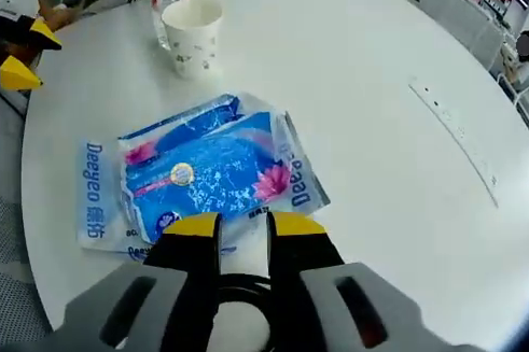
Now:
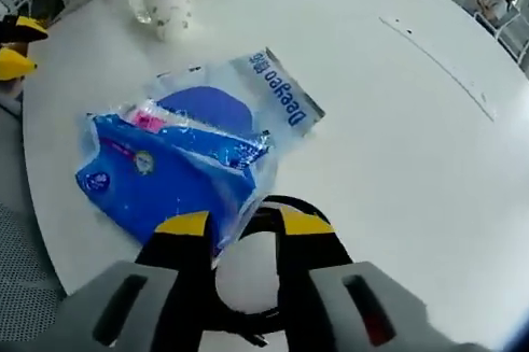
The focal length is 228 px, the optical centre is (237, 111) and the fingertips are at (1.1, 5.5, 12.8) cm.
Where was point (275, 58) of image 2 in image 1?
[292, 127]
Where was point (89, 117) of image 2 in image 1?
[90, 149]
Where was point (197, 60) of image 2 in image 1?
[213, 108]
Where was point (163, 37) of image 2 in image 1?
[182, 73]
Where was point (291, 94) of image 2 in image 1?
[300, 174]
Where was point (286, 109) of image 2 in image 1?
[291, 187]
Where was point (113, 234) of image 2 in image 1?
[101, 265]
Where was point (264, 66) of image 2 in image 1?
[280, 134]
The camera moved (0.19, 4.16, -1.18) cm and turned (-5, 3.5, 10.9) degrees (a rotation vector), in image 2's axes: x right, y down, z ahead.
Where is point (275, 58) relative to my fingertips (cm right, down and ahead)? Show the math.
Same point in image 1: (292, 127)
Lens distortion: small
Without the rotation = (292, 127) rotated by (5, -3.5, -10.9) degrees = (278, 98)
Disparity in y = 98 - 58 = 40 px
Pixels from centre = 98 - 111 = -13 px
Depth = (focal length * move down - pixels from centre * move ahead) / disparity = (228 * 4.16 - (-13) * (-1.18)) / 40 = (948.48 - 15.34) / 40 = 933.14 / 40 = 23.3 cm
Right of the camera = (x - centre x) * depth / focal length = (275 - 237) * 23.3 / 228 = 3.9 cm
Down from the camera = (y - centre y) * depth / focal length = (58 - 111) * 23.3 / 228 = -5.4 cm
From the fingertips = (right, down, depth) - fingertips = (3.9, -5.4, 23.3) - (1.1, 5.5, 12.8) = (2.8, -10.9, 10.5) cm
Is that point where the fingertips would close? no
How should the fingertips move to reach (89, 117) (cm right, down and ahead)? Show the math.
Same point in image 1: (90, 149)
Lens distortion: too large to triangulate
Depth ≈ 18.7 cm
Right of the camera ≈ -14.2 cm
Down from the camera ≈ 0.7 cm
From the fingertips = (right, down, depth) - fingertips = (-14.2, 0.7, 18.7) - (1.1, 5.5, 12.8) = (-15.3, -4.8, 5.9) cm
Is that point where the fingertips would close? no
